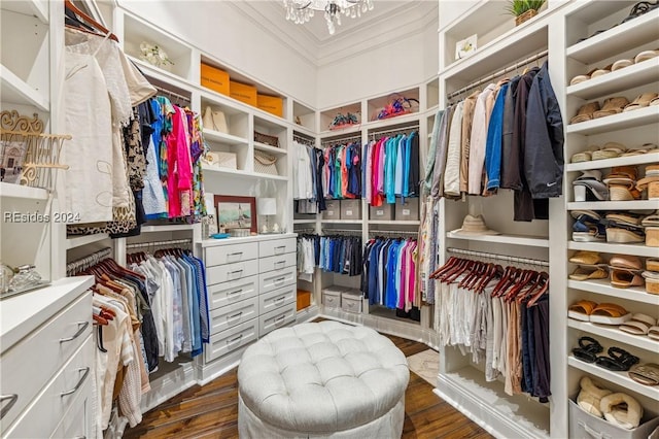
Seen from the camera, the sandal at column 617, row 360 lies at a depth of 168 cm.
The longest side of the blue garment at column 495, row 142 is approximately 59 cm.
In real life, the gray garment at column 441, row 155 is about 61 cm long.
